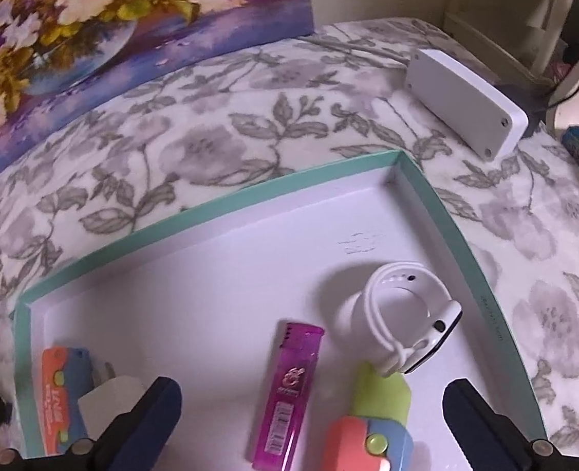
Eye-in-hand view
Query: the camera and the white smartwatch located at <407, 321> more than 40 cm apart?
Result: No
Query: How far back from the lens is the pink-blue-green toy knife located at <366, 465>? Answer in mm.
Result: I'd say 109 mm.
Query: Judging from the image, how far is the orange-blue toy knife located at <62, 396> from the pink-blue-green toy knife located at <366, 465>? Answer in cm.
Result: My estimate is 17.6 cm.
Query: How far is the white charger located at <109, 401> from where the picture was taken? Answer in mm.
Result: Approximately 129 mm.
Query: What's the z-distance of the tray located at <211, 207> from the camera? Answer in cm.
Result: Approximately 18.2 cm.
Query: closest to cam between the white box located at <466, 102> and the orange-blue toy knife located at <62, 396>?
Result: That's the orange-blue toy knife.
